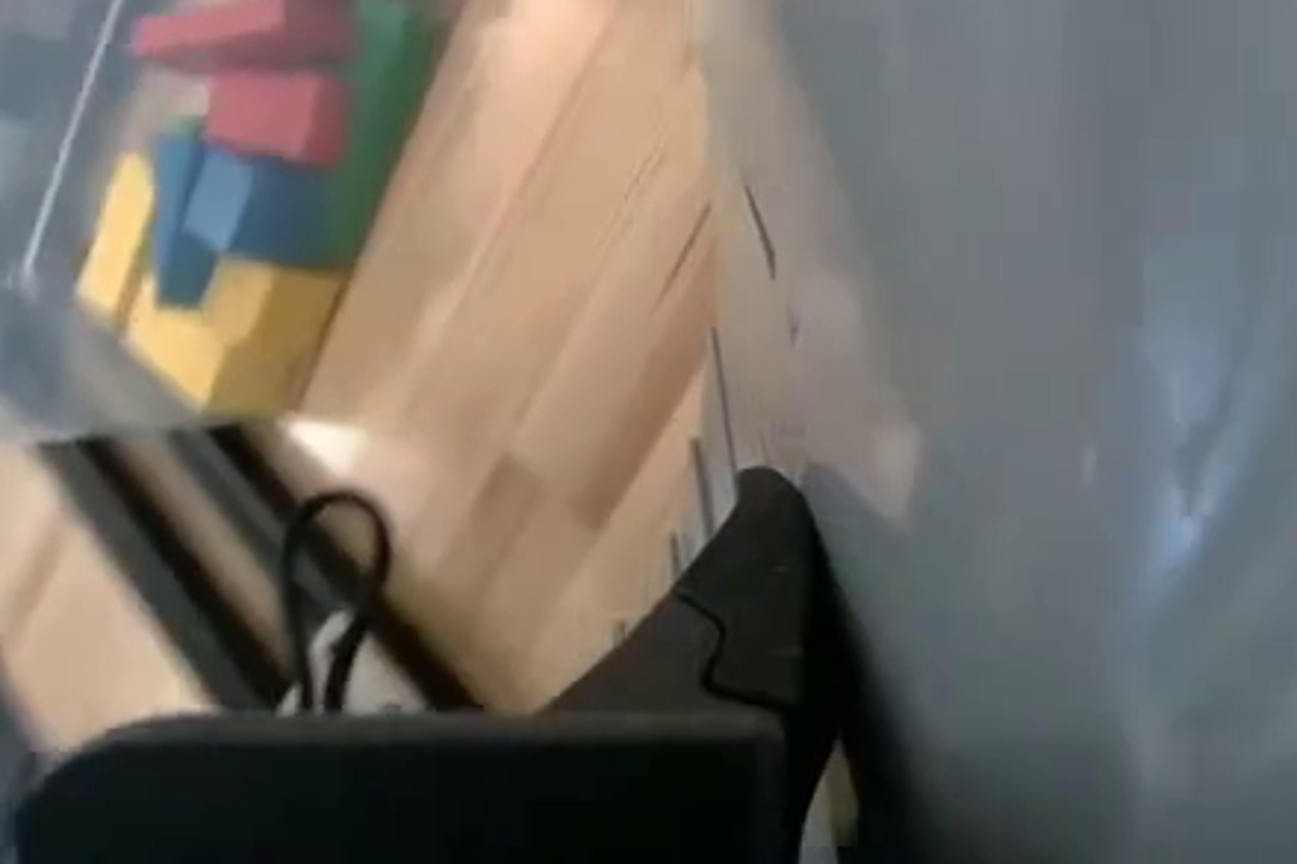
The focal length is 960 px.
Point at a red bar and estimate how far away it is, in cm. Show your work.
Position in the image: (284, 28)
Endpoints: (130, 39), (351, 25)
Span in the image = sqrt((351 - 130)^2 + (39 - 25)^2) = 221 px
True span: about 6.9 cm
Depth = focal length * true span / span in the image = 960 * 6.9 / 221 = 30.0 cm
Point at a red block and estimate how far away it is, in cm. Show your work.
Position in the image: (278, 107)
Endpoints: (212, 101), (345, 124)
Span in the image = sqrt((345 - 212)^2 + (124 - 101)^2) = 135 px
True span: about 4.5 cm
Depth = focal length * true span / span in the image = 960 * 4.5 / 135 = 32.0 cm
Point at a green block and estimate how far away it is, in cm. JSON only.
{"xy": [402, 39], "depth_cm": 33.4}
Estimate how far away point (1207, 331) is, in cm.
22.7
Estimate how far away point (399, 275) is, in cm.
34.5
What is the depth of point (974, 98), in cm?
24.2
